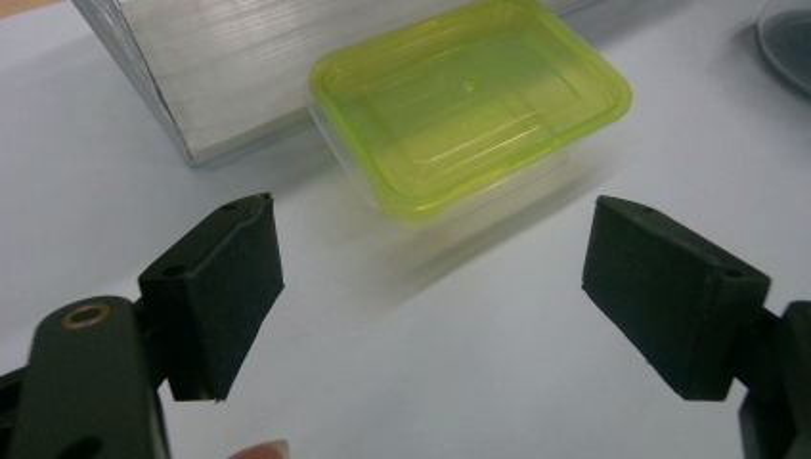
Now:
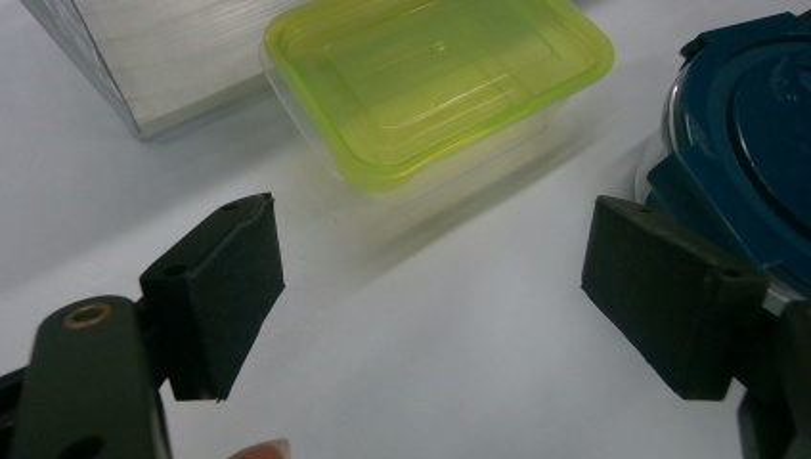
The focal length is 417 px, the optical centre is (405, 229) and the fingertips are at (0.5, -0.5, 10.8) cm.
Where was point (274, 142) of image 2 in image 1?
[314, 171]
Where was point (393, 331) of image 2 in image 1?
[418, 350]
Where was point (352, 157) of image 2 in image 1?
[387, 188]
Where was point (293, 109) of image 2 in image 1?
[333, 141]
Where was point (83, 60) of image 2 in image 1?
[146, 92]
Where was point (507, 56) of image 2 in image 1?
[531, 95]
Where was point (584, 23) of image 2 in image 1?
[603, 66]
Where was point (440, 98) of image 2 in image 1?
[469, 134]
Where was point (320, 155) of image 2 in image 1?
[356, 184]
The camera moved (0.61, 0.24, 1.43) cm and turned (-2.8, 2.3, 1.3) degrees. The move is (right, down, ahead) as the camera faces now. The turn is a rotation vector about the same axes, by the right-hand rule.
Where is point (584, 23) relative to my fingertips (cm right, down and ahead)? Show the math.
Match in image 1: (603, 66)
Lens distortion: small
Without the rotation = (603, 66) rotated by (2.8, -2.3, -1.3) degrees = (583, 41)
Disparity in y = 41 − 23 = 18 px
Pixels from centre = 41 − 229 = -188 px
Depth = (focal length × move down − pixels from centre × move ahead) ÷ disparity = (417 × 0.24 − (-188) × 1.43) ÷ 18 = (100.08 − (-268.84)) ÷ 18 = 368.92 ÷ 18 = 20.5 cm
Right of the camera = (x − centre x) × depth ÷ focal length = (584 − 405) × 20.5 ÷ 417 = 8.8 cm
Down from the camera = (y − centre y) × depth ÷ focal length = (23 − 229) × 20.5 ÷ 417 = -10.1 cm
Offset = (right, down, depth) − fingertips = (8.8, -10.1, 20.5) − (0.5, -0.5, 10.8) = (8.3, -9.6, 9.7) cm
Would closing now pinch that exact spot? no
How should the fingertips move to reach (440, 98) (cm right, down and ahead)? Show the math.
Match in image 1: (469, 134)
Lens distortion: small
Without the rotation = (469, 134) rotated by (2.8, -2.3, -1.3) degrees = (450, 112)
Disparity in y = 112 − 98 = 14 px
Pixels from centre = 112 − 229 = -117 px
Depth = (focal length × move down − pixels from centre × move ahead) ÷ disparity = (417 × 0.24 − (-117) × 1.43) ÷ 14 = (100.08 − (-167.31)) ÷ 14 = 267.39 ÷ 14 = 19.1 cm
Right of the camera = (x − centre x) × depth ÷ focal length = (440 − 405) × 19.1 ÷ 417 = 1.6 cm
Down from the camera = (y − centre y) × depth ÷ focal length = (98 − 229) × 19.1 ÷ 417 = -6.0 cm
Offset = (right, down, depth) − fingertips = (1.6, -6.0, 19.1) − (0.5, -0.5, 10.8) = (1.1, -5.5, 8.3) cm
Would closing now pinch that exact spot? no
